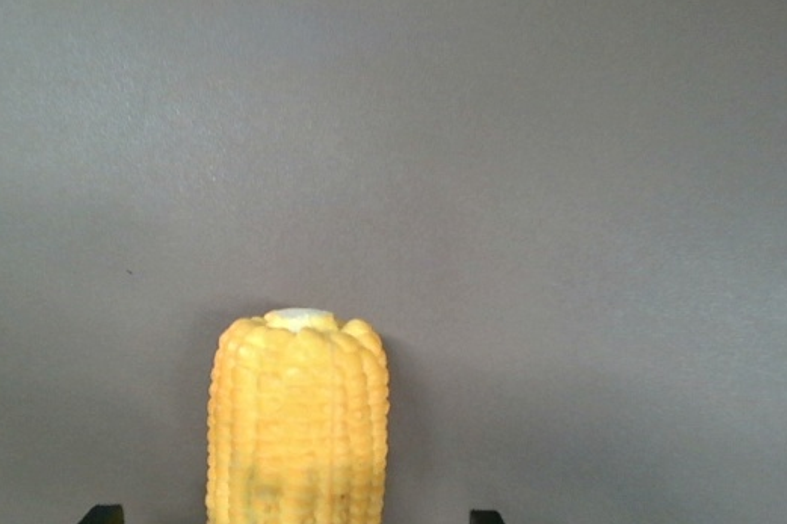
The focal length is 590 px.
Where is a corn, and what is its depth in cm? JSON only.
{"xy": [298, 391], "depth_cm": 15.2}
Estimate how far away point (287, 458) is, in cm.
15.1
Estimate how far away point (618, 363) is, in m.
0.190
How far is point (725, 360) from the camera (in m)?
0.188
